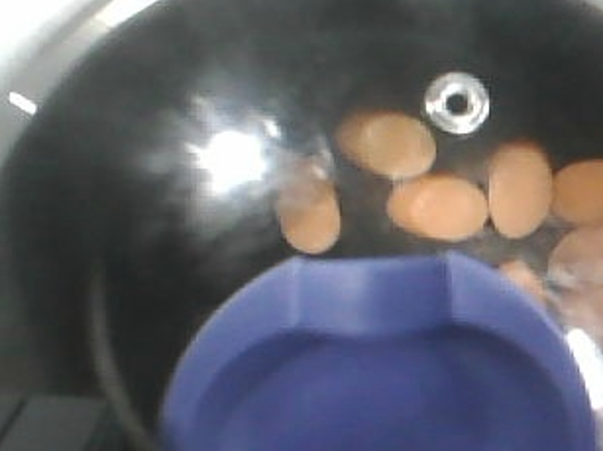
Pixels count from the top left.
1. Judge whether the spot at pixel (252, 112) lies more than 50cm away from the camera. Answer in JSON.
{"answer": false}
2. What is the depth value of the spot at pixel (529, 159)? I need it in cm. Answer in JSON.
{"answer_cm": 23.9}
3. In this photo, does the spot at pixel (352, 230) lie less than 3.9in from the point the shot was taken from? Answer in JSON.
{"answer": false}
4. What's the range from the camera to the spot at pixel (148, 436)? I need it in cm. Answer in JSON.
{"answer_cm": 25.2}
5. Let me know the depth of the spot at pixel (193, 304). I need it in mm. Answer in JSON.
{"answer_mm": 252}
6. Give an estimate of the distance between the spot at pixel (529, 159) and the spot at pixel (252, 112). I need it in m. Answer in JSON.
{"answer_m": 0.070}
